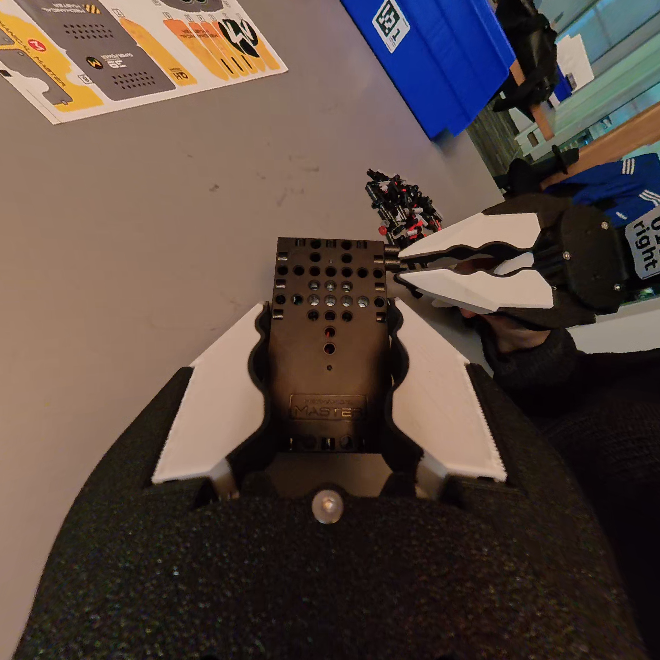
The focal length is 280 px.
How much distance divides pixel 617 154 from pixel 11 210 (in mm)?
3045

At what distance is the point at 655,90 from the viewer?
394.1 centimetres

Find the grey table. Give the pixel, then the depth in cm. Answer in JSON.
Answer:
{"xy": [150, 228], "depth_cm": 13.0}

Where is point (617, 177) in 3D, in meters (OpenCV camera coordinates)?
(1.829, -0.968, 1.762)

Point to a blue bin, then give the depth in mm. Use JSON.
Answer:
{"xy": [446, 64], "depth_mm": 330}

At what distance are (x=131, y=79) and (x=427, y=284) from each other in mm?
195

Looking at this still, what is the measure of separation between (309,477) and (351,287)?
10.0 cm

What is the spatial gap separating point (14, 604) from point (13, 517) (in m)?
0.023

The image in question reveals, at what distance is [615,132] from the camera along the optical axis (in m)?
1.895

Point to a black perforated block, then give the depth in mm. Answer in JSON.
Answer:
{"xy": [329, 342], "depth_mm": 128}

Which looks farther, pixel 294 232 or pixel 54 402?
pixel 294 232

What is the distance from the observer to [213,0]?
20.1 centimetres

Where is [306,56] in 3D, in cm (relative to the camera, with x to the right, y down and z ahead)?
(-2.2, -25.5, 25.7)

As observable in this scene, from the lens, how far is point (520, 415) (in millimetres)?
76

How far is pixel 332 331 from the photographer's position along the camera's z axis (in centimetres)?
13.4

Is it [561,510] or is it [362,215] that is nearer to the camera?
[561,510]

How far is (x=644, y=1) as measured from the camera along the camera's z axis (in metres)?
4.003

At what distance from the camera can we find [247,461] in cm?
6.8

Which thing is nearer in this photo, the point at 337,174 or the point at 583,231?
the point at 583,231

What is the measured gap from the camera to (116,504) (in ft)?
0.182
